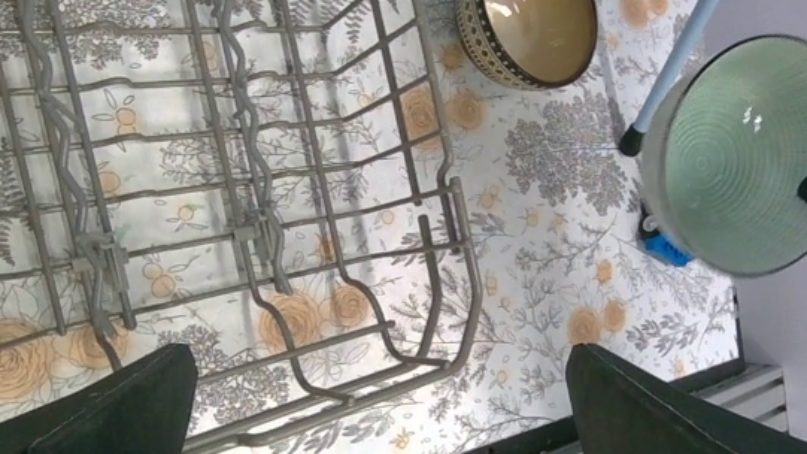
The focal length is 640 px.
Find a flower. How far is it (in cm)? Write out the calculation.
Location: (6, 374)
Opposite edges: (5, 318), (5, 400)
Size in pixels = 400 - 318 = 82 px
Physical size ≈ 3.9 cm
Depth = focal length · physical size / size in pixels = 640 · 3.9 / 82 = 30.4 cm
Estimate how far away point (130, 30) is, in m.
0.337
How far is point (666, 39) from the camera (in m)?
0.613
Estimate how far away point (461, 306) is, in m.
0.456
